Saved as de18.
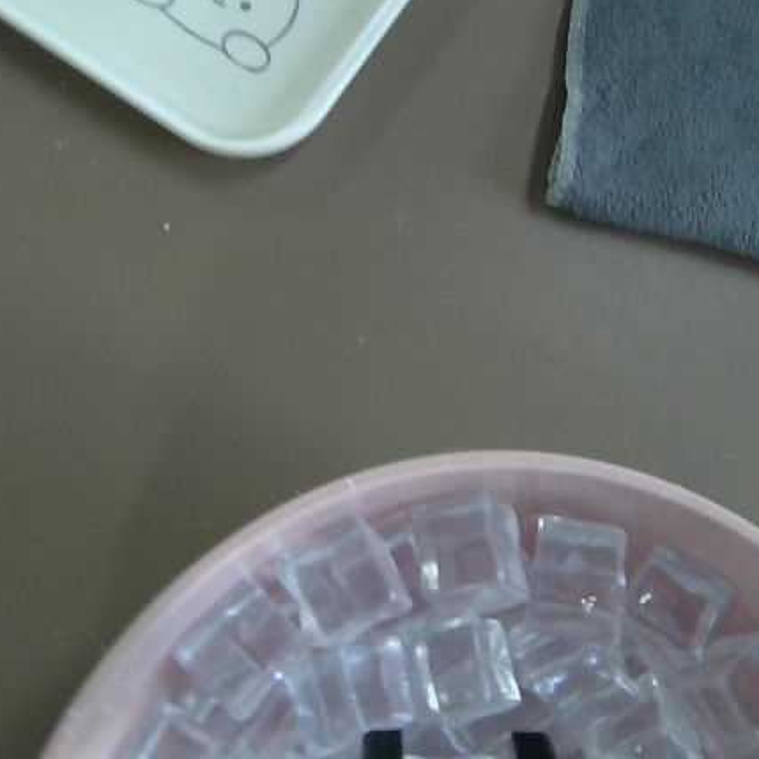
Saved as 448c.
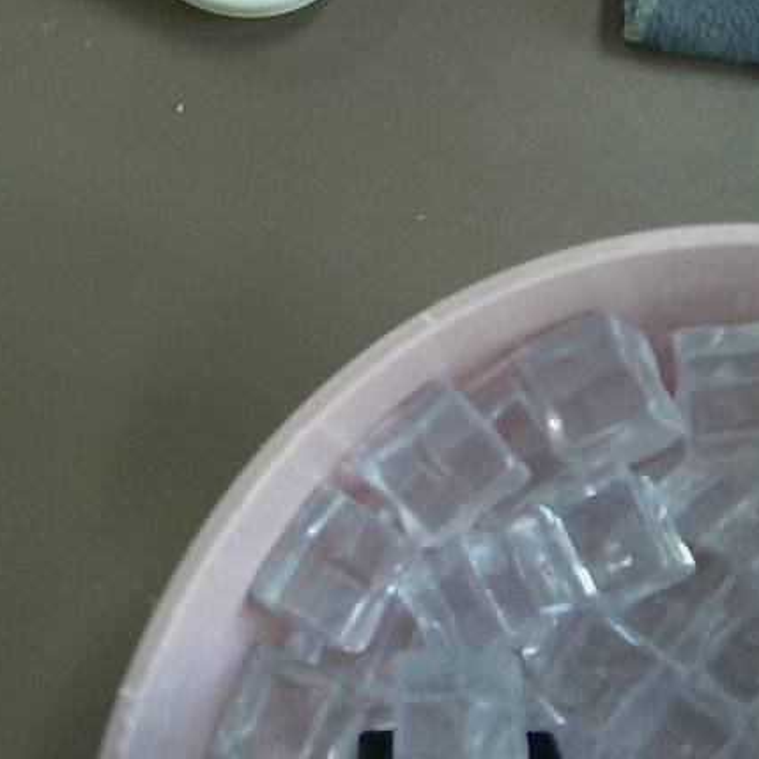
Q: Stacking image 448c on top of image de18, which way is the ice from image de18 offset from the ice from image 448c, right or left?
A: right
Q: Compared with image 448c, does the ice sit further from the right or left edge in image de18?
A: left
